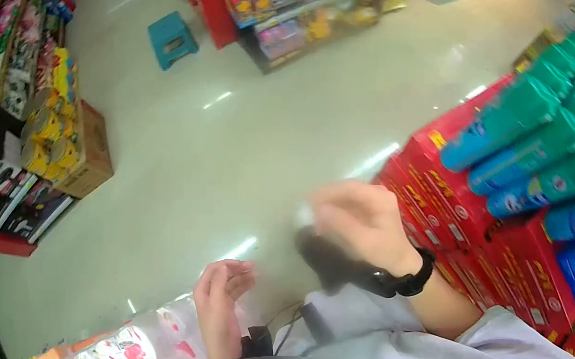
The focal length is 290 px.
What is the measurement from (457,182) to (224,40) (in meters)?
1.767

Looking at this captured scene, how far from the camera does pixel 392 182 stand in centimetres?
70.8

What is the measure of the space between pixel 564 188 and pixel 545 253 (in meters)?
0.138

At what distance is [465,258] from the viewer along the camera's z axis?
22.71 inches

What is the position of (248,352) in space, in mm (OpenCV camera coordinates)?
(-67, 248, 359)

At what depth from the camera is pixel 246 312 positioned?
2.977 feet

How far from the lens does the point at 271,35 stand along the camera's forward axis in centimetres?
137.5

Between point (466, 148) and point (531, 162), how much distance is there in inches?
4.84

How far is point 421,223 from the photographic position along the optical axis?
2.224ft

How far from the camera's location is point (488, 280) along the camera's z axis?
1.742 ft

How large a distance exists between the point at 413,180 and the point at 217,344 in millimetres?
519

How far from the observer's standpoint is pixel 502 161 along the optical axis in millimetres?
370

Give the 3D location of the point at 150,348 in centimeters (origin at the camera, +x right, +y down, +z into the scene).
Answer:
(-27.3, 30.7, 42.3)

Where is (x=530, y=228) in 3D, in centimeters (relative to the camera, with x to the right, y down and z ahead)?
(40.5, 8.6, 35.0)

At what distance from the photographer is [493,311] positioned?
0.288 m

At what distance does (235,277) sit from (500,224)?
501 mm

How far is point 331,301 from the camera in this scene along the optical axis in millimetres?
507

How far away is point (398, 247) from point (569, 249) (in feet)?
1.185
